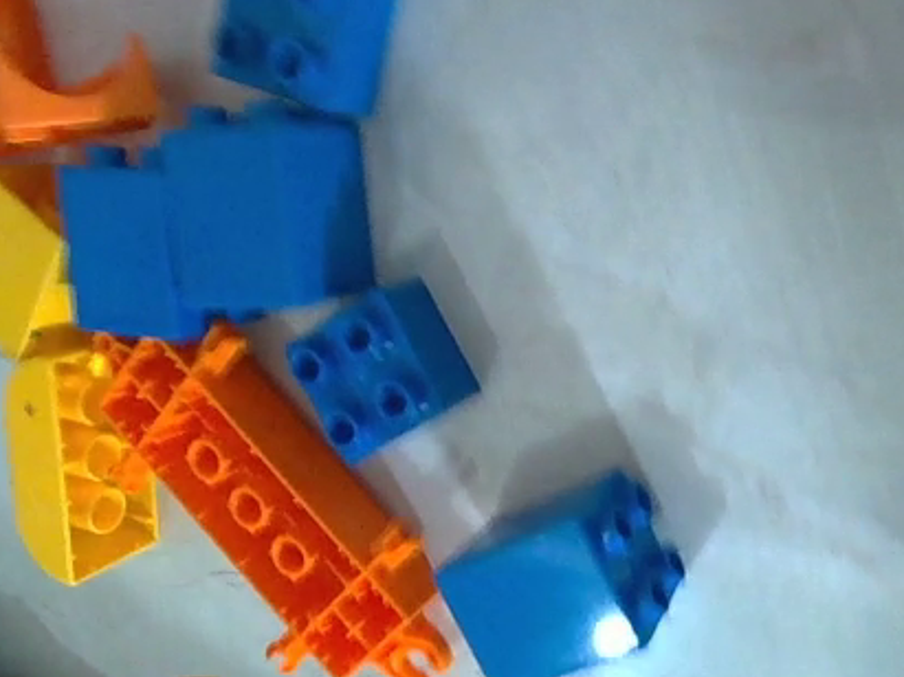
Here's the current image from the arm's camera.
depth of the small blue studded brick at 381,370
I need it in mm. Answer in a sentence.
Relative to the camera, the small blue studded brick at 381,370 sits at a depth of 194 mm.
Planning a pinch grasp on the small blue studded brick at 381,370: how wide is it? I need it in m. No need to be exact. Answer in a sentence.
A grasp on the small blue studded brick at 381,370 requires a jaw opening of about 0.04 m.
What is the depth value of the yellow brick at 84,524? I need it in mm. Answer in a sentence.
The camera is separated from the yellow brick at 84,524 by 233 mm.
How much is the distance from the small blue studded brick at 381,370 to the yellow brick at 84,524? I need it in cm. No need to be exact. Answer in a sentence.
The real-world distance between the small blue studded brick at 381,370 and the yellow brick at 84,524 is approximately 10 cm.
